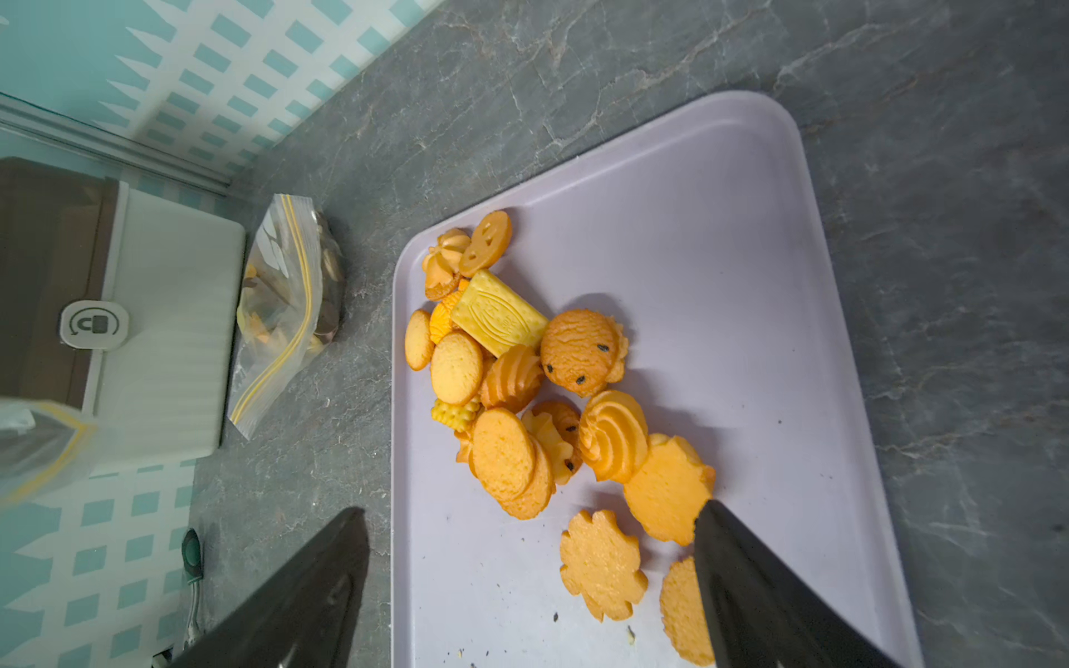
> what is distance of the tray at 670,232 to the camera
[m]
0.191
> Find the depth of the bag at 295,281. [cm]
29.9
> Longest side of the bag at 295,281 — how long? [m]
0.140
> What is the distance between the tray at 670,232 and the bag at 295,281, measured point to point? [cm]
28.0
